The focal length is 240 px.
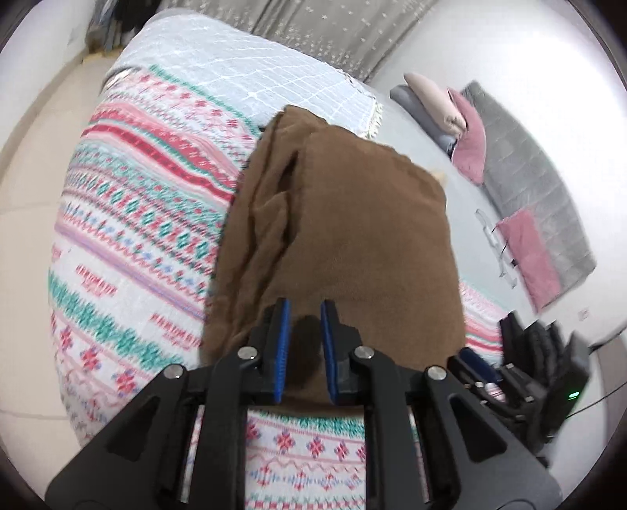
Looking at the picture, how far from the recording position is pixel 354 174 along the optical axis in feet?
0.664

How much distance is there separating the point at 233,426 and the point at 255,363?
0.086 feet

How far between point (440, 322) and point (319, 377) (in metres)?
0.126

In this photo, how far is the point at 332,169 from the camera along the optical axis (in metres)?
0.195

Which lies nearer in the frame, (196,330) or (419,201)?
(196,330)

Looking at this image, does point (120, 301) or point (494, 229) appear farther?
point (494, 229)

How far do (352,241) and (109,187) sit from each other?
0.213m

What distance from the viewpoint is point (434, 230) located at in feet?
0.744

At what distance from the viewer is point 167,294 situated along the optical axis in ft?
0.490

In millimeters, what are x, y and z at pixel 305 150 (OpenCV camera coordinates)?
(2, -86, 199)

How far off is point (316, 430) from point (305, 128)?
29.3 centimetres

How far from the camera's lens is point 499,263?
2.556ft

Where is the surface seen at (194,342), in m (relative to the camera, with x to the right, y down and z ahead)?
(-0.074, 0.064, 0.143)

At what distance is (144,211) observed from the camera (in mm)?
168

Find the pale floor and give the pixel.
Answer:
[24,188]

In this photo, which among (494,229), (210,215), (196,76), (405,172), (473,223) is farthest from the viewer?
(494,229)

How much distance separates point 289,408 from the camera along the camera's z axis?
5.51 inches

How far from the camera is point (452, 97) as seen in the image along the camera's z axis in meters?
1.174
